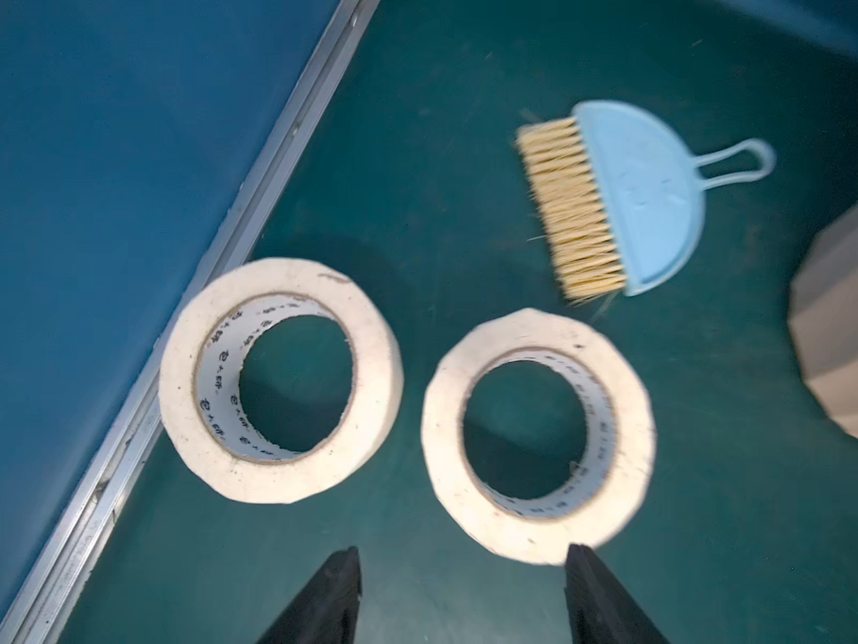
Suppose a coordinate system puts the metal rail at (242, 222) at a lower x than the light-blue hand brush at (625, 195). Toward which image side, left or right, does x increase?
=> Right.
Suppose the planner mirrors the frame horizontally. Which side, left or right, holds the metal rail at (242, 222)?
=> Right.
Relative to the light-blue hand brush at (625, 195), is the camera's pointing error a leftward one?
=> Yes.
